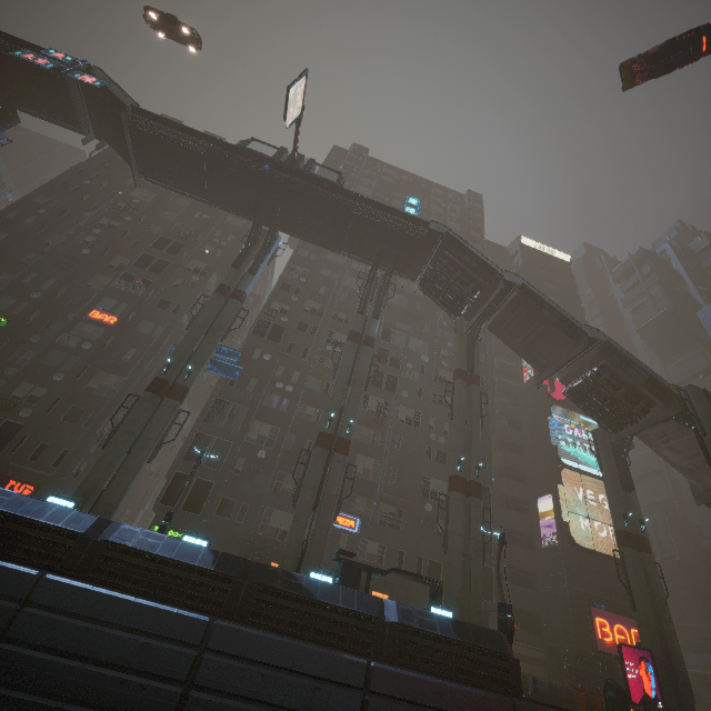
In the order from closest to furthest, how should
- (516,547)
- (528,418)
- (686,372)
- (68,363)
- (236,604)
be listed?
(236,604)
(68,363)
(516,547)
(528,418)
(686,372)

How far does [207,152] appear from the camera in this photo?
26.9m

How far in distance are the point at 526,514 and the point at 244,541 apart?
25762mm

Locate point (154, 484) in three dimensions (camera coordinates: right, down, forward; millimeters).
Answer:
(-24272, 15666, 43031)

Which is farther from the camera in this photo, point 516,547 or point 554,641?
point 516,547

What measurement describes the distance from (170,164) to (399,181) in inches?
1622

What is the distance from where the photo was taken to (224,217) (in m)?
42.4

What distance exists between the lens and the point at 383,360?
36.6 metres

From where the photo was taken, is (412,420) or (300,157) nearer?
(300,157)

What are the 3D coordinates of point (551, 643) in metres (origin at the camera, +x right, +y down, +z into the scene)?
(14.93, 21.95, 27.06)

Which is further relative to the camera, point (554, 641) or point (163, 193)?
point (163, 193)

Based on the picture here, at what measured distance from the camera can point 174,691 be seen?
1145cm

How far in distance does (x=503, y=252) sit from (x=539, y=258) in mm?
5568

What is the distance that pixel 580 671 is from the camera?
25.8 m

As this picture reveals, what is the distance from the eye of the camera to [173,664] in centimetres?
1179

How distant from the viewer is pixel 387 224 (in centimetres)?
2833

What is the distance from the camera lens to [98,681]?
11.1m

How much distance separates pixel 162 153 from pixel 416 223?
2056 cm

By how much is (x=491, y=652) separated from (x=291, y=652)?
859cm

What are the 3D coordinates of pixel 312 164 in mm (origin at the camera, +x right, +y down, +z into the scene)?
(-3497, -15576, 29062)

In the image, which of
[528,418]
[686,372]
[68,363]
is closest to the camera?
[68,363]

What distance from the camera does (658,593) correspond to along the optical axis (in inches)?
891

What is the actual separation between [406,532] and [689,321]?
62.8 metres
